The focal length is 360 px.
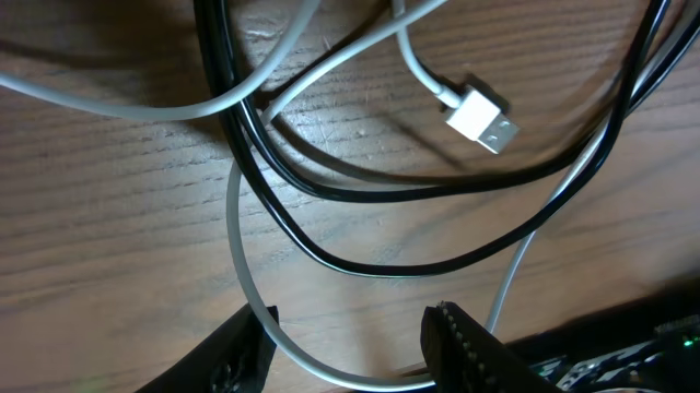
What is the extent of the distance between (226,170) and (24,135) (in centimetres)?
5.0

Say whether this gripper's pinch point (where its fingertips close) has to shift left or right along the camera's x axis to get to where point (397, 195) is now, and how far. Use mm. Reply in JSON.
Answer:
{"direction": "right", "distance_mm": 18}

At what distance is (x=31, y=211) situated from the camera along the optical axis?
0.104m

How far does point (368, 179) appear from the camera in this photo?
0.130m

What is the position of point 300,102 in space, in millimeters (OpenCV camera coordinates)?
(-15, -27, 102)

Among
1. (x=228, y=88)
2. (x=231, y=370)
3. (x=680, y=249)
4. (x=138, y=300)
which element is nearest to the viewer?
(x=231, y=370)

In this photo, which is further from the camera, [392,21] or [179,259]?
[179,259]

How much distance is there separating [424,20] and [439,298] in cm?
16.0

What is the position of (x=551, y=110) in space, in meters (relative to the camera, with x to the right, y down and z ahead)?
(0.073, -0.032, 0.129)

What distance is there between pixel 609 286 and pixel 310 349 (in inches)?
9.01

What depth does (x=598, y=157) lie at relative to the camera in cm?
14.4

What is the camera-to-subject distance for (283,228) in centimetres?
12.8

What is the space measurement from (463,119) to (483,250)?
8.0cm

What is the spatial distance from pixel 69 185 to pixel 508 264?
20.2 cm

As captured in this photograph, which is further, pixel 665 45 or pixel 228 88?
pixel 665 45

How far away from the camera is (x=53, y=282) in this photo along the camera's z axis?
0.126 meters

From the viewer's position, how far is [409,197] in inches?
5.48

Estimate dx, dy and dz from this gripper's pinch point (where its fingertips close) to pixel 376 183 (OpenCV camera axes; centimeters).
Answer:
(1.0, -3.8, 3.7)

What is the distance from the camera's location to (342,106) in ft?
0.350

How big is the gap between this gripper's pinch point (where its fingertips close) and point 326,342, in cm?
12.9

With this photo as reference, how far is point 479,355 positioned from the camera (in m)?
0.065

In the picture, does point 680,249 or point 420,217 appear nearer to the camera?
point 420,217

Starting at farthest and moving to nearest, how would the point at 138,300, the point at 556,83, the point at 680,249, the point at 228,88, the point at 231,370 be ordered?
the point at 680,249 → the point at 138,300 → the point at 556,83 → the point at 228,88 → the point at 231,370

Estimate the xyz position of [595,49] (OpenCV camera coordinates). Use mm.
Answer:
(80, -48, 116)

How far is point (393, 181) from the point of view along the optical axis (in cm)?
13.4

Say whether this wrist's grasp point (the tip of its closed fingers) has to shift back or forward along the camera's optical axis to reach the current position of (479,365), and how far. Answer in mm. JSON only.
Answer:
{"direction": "back", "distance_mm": 33}

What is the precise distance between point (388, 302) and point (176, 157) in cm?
13.7
